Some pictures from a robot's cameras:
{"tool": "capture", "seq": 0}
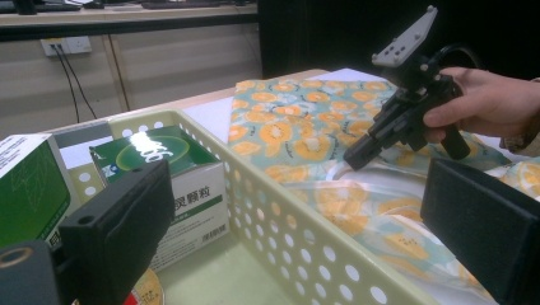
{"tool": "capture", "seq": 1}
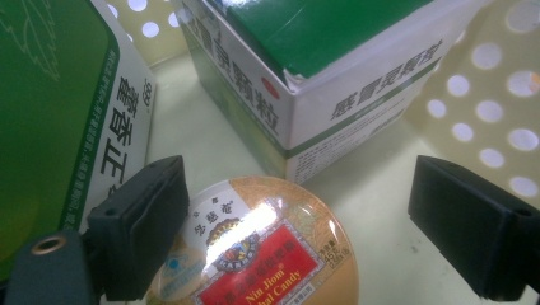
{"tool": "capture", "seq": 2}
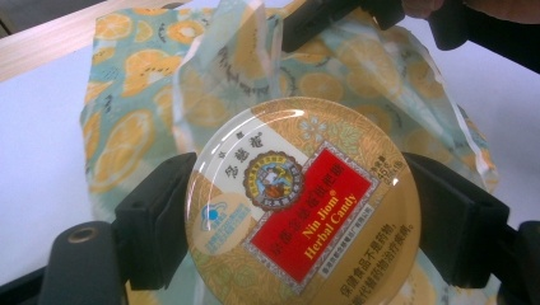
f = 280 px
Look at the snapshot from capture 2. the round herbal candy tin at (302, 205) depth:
0.07 m
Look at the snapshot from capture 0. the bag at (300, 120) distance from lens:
0.43 m
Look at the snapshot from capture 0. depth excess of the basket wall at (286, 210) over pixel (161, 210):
0.08 m
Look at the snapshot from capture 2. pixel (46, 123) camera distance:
0.25 m
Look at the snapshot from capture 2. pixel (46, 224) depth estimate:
0.21 m
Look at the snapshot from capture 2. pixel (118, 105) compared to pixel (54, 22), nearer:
Pixel (118, 105)
